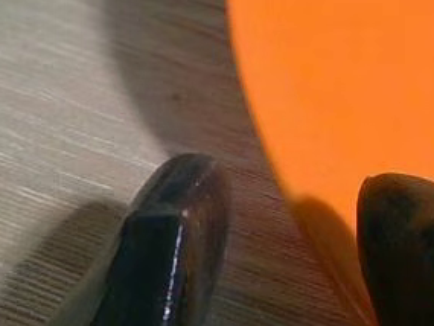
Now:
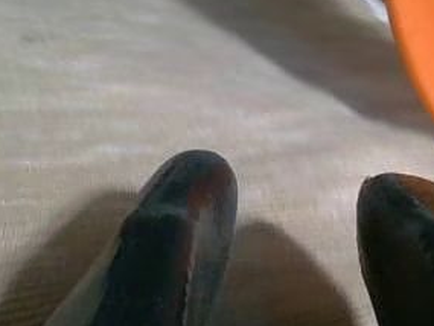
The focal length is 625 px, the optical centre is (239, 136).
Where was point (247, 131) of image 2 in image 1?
hidden
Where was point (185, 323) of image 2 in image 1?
on the gripper
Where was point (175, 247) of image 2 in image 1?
on the gripper
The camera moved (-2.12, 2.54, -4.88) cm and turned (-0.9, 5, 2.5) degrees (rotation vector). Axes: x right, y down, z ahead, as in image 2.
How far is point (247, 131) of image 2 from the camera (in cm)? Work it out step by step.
Same point in image 1: hidden, so can't triangulate
Depth ≈ 16.3 cm
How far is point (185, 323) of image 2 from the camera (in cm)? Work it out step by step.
Same point in image 1: it moves with the camera, so can't triangulate
Depth ≈ 6.4 cm
